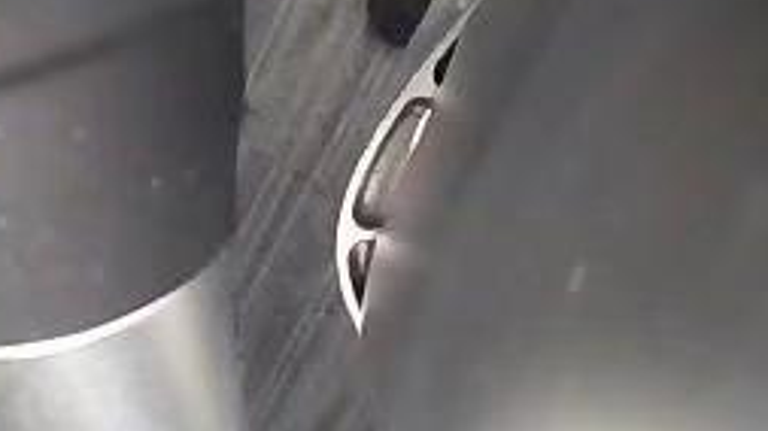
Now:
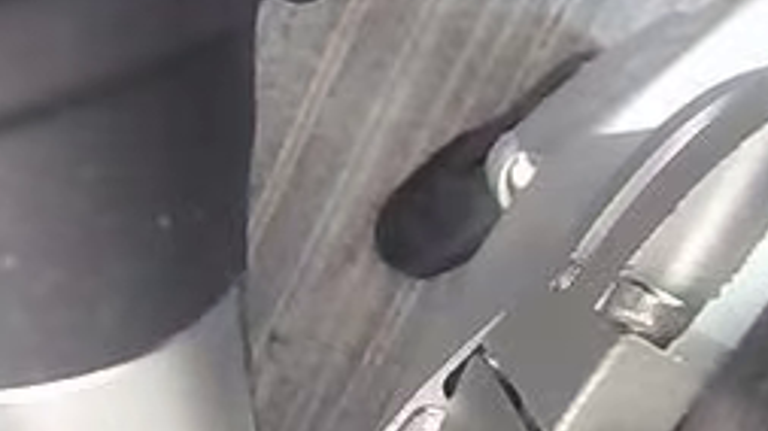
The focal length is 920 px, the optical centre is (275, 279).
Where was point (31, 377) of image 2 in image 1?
moved
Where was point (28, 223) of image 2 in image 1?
moved
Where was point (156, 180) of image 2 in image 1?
on the gripper
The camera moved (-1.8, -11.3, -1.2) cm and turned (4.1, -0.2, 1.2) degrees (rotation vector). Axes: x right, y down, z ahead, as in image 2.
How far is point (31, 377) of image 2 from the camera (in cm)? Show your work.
Same point in image 1: it moved, so can't triangulate
Depth by eye ≈ 6.7 cm
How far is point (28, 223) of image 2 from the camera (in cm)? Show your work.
Same point in image 1: it moved, so can't triangulate
Depth by eye ≈ 6.1 cm
